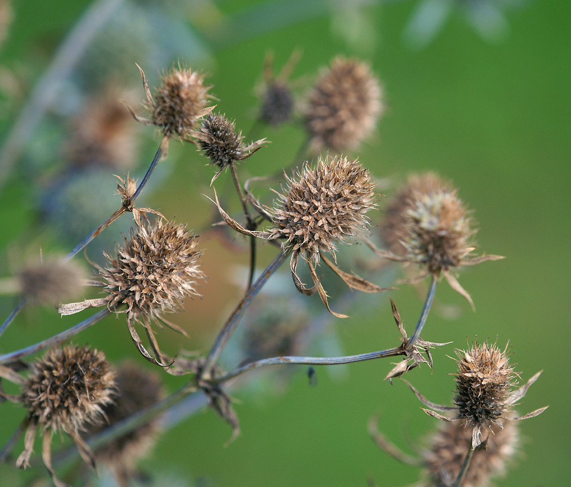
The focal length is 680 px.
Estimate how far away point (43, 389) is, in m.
0.11
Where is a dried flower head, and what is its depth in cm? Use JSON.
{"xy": [148, 279], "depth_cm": 10.2}
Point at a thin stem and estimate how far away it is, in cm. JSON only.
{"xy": [308, 362], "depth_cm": 9.9}
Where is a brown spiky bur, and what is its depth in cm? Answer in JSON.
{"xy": [320, 218], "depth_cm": 10.3}
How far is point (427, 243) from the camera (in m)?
0.10
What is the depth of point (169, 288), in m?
0.10
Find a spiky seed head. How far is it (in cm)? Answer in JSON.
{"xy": [128, 405], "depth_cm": 12.8}
